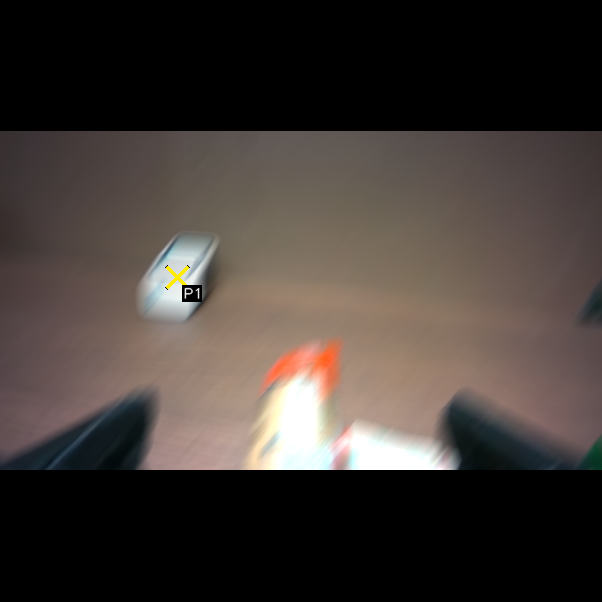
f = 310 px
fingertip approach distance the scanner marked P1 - 38.9 cm
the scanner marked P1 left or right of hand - left
